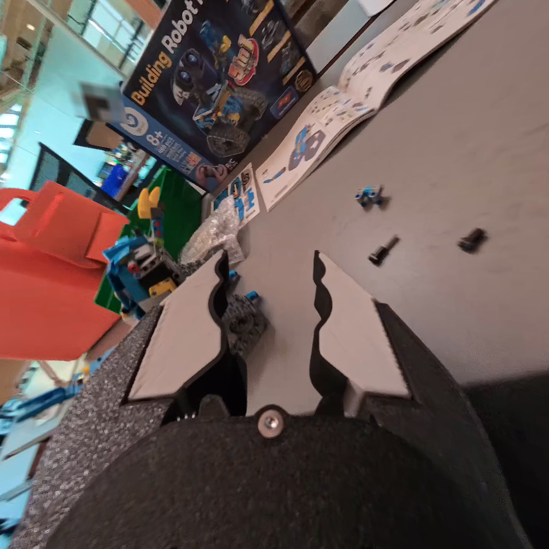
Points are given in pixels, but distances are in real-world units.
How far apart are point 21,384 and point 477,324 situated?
4.020 ft

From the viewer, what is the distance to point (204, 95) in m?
0.40

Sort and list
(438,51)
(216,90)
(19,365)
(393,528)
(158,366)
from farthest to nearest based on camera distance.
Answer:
(19,365) → (216,90) → (438,51) → (158,366) → (393,528)

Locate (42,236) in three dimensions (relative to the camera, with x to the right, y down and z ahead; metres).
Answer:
(-0.456, -0.076, 0.452)

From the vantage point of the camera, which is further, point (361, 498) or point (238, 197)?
point (238, 197)

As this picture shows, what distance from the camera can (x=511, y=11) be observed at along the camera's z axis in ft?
0.71

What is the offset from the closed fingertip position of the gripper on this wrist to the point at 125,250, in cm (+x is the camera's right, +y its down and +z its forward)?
(-13.8, -0.7, 6.1)

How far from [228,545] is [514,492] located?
0.15 metres

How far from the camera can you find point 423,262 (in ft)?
0.59

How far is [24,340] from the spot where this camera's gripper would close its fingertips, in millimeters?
764

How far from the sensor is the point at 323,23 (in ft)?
7.42

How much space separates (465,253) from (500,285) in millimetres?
30

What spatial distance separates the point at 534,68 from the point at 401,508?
31.0 cm

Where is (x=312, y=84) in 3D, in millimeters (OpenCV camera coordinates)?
(69, -350, 424)

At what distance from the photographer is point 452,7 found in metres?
0.26

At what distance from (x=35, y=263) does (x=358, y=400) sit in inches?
24.57

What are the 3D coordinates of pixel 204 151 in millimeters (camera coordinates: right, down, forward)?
(-144, -255, 478)

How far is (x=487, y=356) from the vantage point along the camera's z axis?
138mm

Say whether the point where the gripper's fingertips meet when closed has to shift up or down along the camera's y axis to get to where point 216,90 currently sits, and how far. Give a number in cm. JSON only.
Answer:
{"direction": "up", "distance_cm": 30.4}

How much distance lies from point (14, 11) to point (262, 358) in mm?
5091

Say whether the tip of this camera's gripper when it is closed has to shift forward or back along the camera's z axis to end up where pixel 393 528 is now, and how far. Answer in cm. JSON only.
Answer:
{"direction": "back", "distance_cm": 11.4}

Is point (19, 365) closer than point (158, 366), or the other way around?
point (158, 366)

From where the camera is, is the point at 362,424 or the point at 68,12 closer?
the point at 362,424

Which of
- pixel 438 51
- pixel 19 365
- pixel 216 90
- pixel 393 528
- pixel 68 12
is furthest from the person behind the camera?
pixel 68 12

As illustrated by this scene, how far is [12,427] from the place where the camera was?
981mm

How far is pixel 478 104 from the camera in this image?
0.20m

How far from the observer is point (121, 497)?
0.135ft
